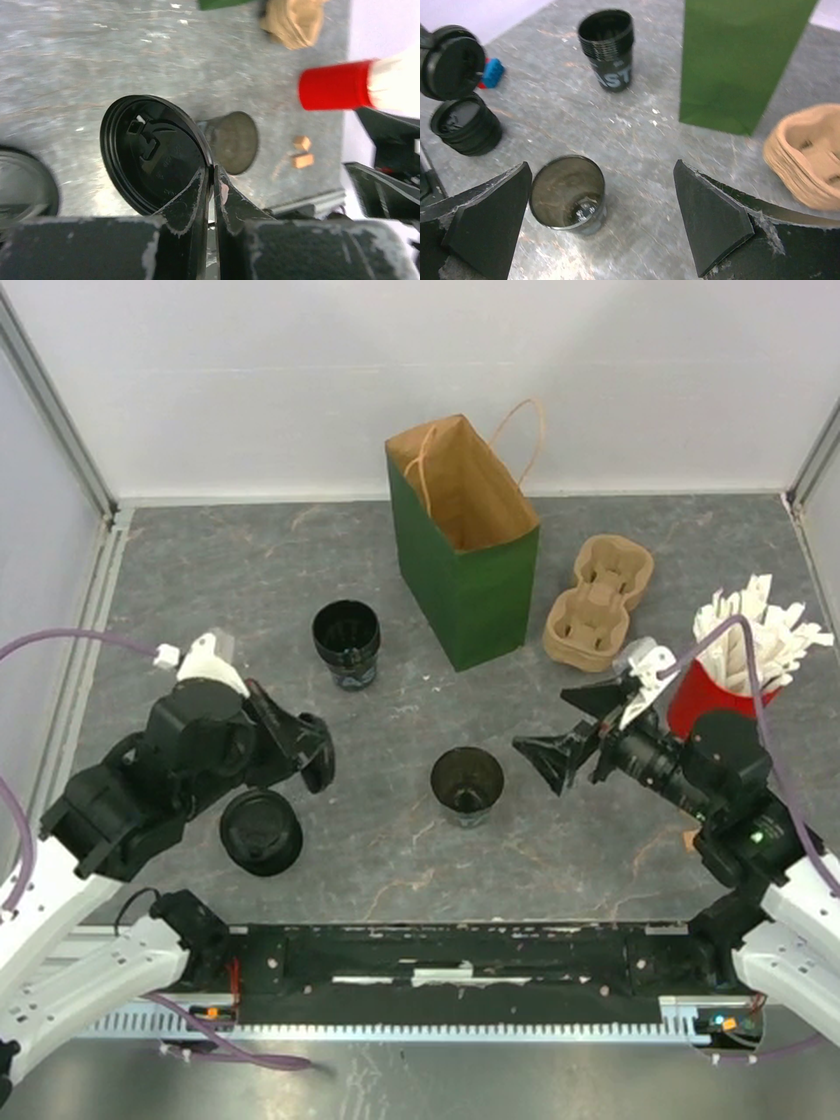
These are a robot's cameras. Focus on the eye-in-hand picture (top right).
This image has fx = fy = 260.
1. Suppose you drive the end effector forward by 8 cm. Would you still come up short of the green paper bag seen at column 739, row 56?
yes
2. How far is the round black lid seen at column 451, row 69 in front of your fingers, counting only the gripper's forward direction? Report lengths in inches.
The round black lid seen at column 451, row 69 is 5.8 in ahead.
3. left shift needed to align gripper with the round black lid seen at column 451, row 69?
yes
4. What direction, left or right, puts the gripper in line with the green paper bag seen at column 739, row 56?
Right!
